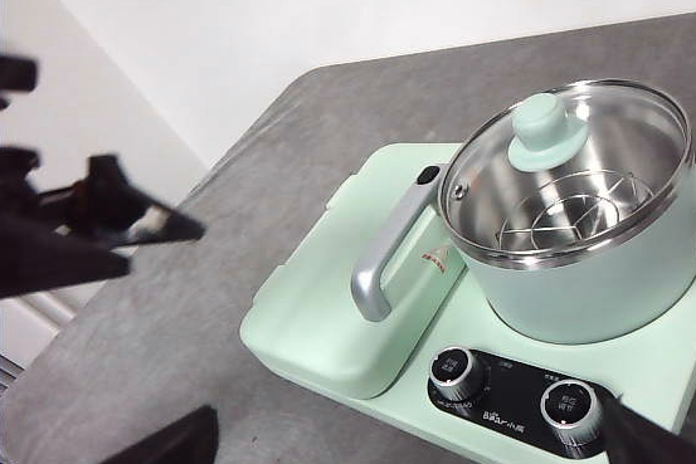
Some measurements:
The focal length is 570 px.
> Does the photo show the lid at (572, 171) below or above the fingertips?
above
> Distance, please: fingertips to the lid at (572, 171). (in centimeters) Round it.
27 cm
